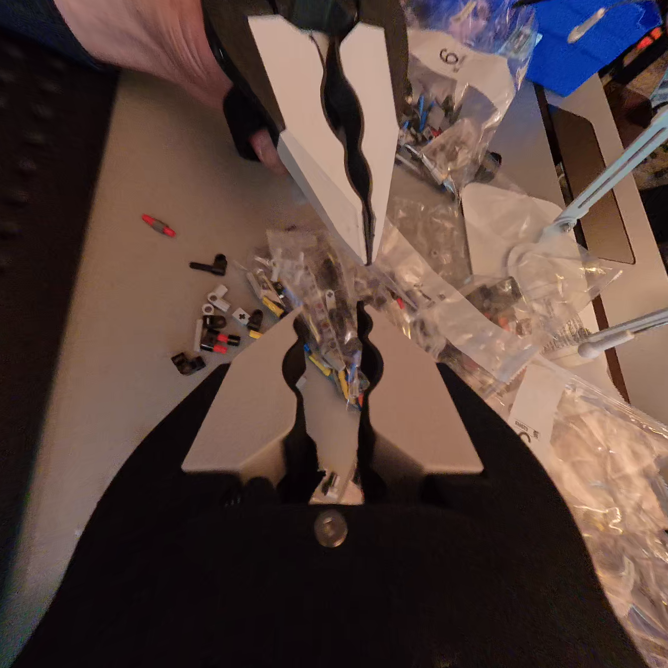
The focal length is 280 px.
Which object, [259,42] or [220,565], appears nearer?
[220,565]

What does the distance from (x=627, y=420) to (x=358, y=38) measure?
0.320 m

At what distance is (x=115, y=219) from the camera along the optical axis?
0.199m

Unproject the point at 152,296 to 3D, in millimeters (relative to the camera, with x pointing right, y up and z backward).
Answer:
(-126, 26, -195)

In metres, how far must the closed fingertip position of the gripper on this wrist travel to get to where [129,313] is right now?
0.142

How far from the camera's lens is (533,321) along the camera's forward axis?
0.873 feet

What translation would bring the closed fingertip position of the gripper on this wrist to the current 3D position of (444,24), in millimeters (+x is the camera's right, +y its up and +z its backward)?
(113, 305, -137)

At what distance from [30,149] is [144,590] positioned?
26.1cm

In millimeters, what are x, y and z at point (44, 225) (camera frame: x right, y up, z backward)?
(-176, 66, -170)

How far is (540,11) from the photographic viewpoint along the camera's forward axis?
33.8cm

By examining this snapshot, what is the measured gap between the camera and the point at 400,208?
273 millimetres

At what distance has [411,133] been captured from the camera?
0.934 ft

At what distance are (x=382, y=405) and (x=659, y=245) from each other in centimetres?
216.4

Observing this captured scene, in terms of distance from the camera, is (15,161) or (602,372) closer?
(15,161)

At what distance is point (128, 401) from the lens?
6.91 inches

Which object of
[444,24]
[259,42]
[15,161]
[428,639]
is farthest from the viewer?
[444,24]

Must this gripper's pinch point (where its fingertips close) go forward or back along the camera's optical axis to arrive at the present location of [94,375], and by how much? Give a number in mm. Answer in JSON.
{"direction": "forward", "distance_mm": 21}

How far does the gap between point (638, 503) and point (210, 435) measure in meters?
0.344

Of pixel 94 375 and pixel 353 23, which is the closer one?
pixel 353 23

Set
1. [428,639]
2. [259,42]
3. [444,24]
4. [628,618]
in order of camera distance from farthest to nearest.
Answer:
[444,24] → [628,618] → [259,42] → [428,639]

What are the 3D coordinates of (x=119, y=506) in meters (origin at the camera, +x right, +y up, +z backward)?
(-0.043, -0.034, -0.056)

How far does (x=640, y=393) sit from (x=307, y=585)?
453mm

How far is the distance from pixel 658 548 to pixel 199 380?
38.6cm

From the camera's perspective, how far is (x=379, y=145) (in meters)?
0.130

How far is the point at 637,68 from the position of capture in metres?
1.595

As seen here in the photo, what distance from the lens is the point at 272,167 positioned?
0.150 meters

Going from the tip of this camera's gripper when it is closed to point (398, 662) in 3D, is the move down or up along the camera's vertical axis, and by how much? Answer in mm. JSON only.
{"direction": "down", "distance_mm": 58}
